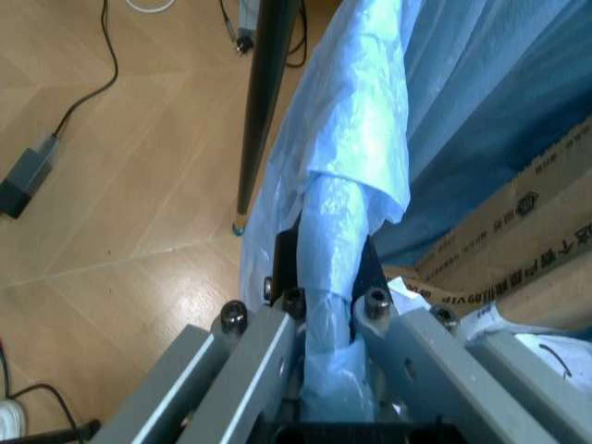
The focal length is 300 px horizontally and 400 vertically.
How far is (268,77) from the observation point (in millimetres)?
405

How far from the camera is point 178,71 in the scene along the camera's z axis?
0.887 m

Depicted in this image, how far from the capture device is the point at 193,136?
856 mm

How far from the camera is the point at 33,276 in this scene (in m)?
0.711

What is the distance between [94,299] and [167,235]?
202 mm

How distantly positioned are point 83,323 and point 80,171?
295 mm

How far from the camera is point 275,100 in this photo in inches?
17.52

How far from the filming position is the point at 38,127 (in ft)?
2.564

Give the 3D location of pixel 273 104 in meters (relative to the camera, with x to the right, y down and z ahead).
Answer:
(-0.032, -0.133, 0.449)

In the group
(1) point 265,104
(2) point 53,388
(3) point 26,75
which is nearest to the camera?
(1) point 265,104

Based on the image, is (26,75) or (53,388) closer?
(53,388)

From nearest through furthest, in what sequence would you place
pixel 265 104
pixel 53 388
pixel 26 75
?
1. pixel 265 104
2. pixel 53 388
3. pixel 26 75

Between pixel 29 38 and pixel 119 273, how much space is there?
0.570 metres

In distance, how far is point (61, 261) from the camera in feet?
2.389

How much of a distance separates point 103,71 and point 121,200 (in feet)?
0.981

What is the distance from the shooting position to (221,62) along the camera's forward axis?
92.0 cm

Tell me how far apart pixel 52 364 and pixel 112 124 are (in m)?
0.472

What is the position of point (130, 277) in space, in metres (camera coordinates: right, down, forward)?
(-0.414, 0.106, 0.749)

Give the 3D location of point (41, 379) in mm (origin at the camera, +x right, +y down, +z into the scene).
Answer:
(-577, 269, 672)

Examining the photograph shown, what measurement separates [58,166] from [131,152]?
0.178m

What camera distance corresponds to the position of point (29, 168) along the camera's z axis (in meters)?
0.730
